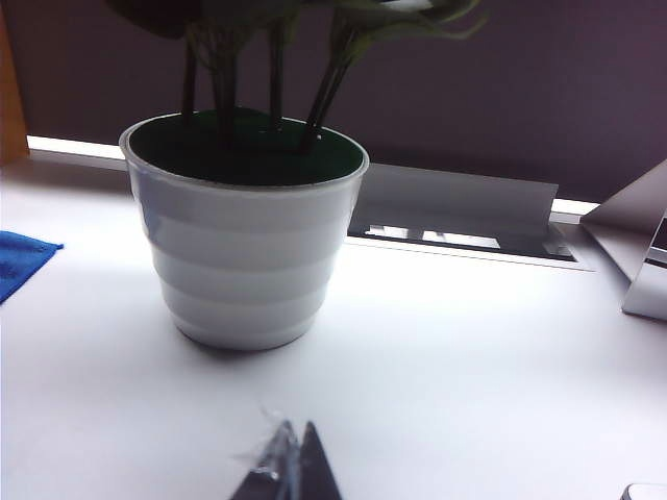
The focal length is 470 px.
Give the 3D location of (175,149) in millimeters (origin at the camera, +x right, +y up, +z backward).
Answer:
(-115, 70, -326)

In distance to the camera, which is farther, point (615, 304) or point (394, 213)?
point (394, 213)

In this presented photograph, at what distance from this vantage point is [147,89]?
0.587 meters

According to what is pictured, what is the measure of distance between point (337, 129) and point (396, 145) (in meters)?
0.078

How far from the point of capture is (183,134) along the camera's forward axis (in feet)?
1.094

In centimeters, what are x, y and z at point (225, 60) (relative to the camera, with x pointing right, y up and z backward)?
(-6.6, 10.7, -26.8)

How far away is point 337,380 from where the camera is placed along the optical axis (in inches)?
12.85

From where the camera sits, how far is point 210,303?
0.313 m

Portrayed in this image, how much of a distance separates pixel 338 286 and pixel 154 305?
15.5 cm

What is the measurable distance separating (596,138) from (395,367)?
427 millimetres

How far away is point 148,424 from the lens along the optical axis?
279 millimetres

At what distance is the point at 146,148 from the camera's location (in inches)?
12.42

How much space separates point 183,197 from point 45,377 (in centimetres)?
15.2

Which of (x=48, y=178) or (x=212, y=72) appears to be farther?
(x=48, y=178)

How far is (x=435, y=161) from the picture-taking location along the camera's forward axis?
0.609 m

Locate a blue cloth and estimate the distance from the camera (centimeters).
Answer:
[20, 260], 40.6 centimeters

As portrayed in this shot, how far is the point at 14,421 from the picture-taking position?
10.61 inches

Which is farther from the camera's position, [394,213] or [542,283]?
[394,213]
